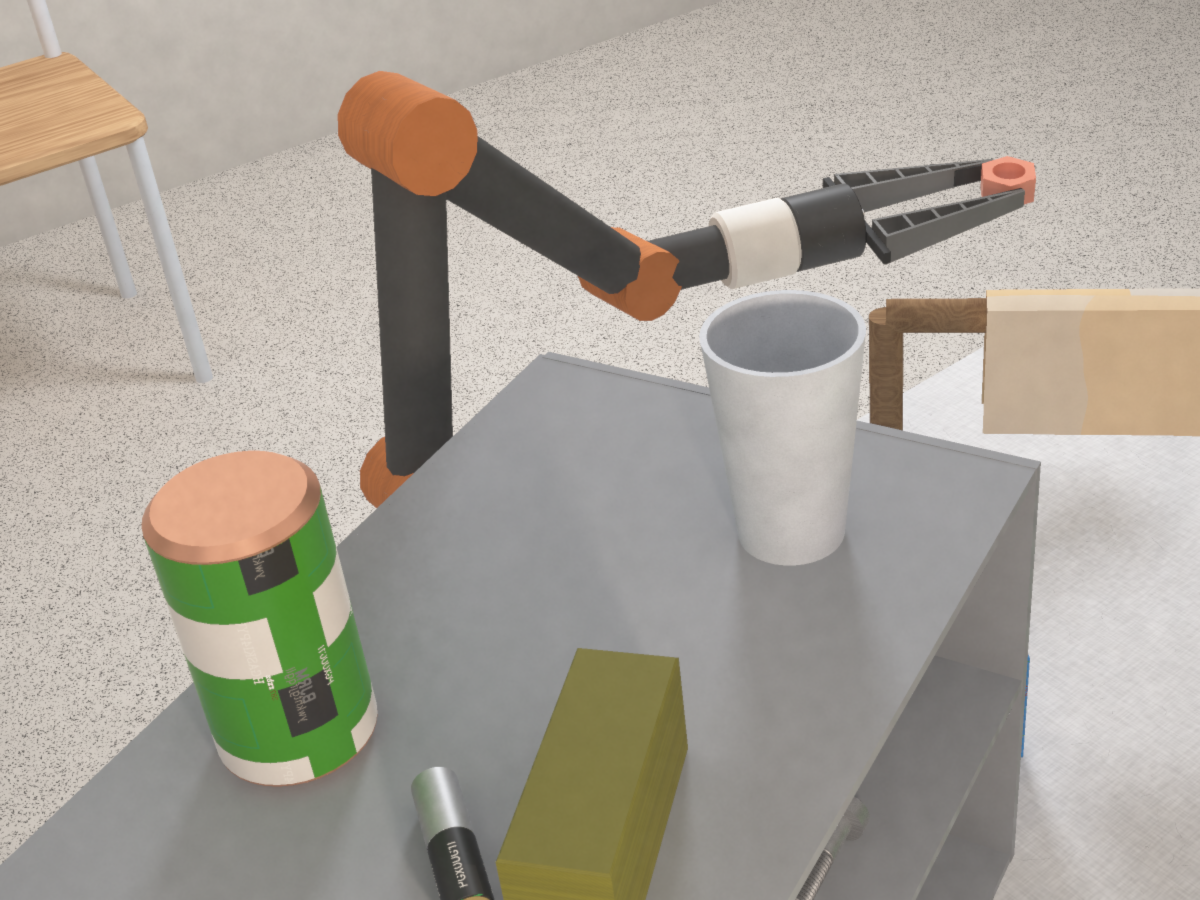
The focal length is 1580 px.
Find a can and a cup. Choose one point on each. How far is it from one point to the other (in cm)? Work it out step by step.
Can: at (263, 615), depth ≈ 57.3 cm
Cup: at (786, 417), depth ≈ 64.8 cm
Gap in the image plane ≈ 21.1 cm
Depth gap = 64.8 - 57.3 = 7.5 cm
Total distance = √(gap in the image plane² + depth gap²) = √(21.1² + 7.5²) = 22.4 cm
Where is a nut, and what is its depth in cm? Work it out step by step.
Location: (1008, 177)
Edges: (981, 174), (1035, 184)
Span in the image = √((1035 - 981)² + (184 - 174)²) = 55 px
Real span ≈ 4.1 cm
Distance = focal length × real span / span in the image = 1580 × 4.1 / 55 = 117.8 cm
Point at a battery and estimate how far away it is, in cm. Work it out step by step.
Location: (449, 836)
Edges: (426, 844), (473, 830)
Span in the image = √((473 - 426)² + (844 - 830)²) = 49 px
Real span ≈ 1.8 cm
Distance = focal length × real span / span in the image = 1580 × 1.8 / 49 = 58.0 cm
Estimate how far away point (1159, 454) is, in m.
1.20
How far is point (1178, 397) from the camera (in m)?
0.97
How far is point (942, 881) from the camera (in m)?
0.89
